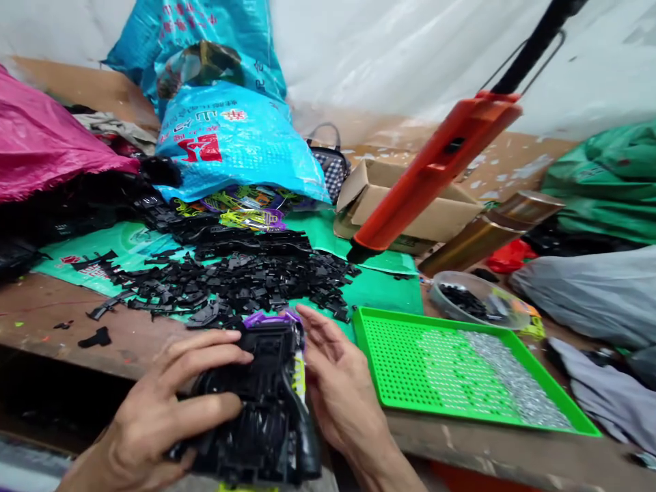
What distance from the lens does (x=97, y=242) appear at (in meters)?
0.32

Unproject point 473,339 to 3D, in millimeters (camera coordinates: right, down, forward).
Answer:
(222, 199, 418)

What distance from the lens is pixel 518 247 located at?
75.1cm

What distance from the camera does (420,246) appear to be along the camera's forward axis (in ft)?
1.93

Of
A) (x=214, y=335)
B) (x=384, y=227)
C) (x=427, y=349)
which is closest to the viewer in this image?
(x=214, y=335)

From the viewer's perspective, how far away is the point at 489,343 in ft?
1.38

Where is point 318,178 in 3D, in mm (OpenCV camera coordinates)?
(-30, -229, 554)

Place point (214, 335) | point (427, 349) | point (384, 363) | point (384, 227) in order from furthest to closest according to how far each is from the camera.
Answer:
point (427, 349), point (384, 363), point (384, 227), point (214, 335)

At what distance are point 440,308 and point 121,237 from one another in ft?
2.16

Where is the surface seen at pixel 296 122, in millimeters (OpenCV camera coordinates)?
(-101, -512, 662)

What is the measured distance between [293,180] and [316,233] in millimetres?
178

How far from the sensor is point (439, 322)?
0.41 m

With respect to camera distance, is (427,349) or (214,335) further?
(427,349)

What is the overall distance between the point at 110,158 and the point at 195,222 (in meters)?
0.20

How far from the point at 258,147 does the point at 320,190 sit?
0.648 feet

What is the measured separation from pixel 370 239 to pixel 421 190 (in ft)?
0.26

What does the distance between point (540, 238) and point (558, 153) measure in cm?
35.6

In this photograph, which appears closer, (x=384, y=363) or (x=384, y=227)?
(x=384, y=227)

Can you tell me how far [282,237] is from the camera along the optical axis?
0.47 m

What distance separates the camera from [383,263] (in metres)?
0.53

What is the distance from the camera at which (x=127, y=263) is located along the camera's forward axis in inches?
11.77

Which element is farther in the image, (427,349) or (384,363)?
(427,349)

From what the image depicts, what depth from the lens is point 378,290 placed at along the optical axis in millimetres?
456
